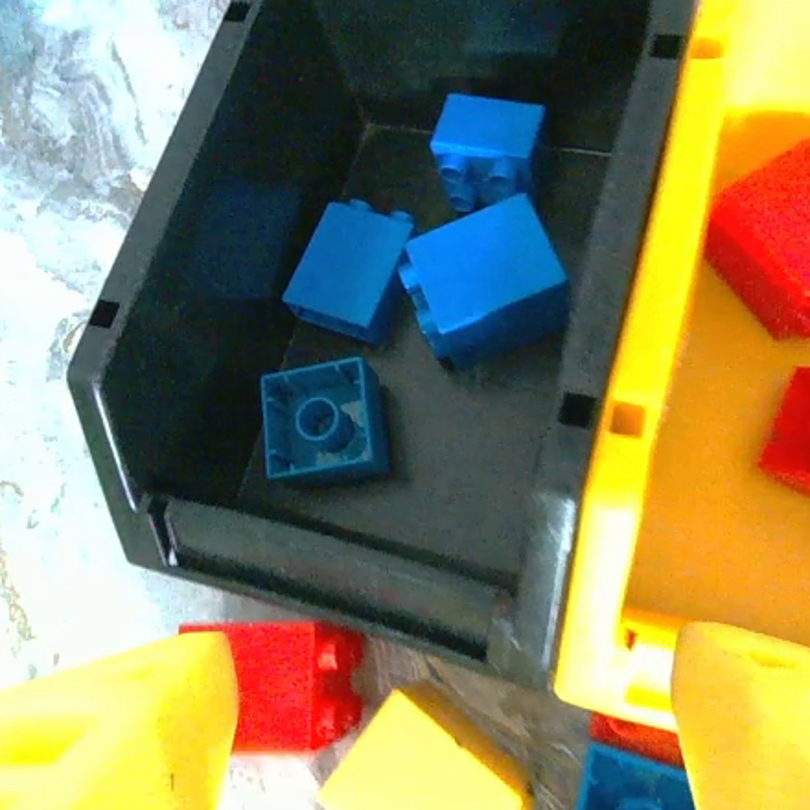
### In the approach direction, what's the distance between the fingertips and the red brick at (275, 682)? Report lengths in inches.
Around 2.5 inches

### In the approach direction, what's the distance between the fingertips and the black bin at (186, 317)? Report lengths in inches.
Around 4.4 inches

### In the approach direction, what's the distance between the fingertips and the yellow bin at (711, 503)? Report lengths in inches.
Around 3.9 inches

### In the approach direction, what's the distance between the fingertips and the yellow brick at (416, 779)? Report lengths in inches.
Around 1.7 inches

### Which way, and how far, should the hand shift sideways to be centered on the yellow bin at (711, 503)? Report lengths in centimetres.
7.4 centimetres to the right

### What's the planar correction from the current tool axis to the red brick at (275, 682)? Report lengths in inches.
1.7 inches to the left / 2.9 inches down

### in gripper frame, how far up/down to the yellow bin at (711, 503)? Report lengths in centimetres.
4.3 centimetres down

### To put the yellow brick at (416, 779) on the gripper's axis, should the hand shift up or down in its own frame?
Down

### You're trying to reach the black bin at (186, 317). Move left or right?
Left

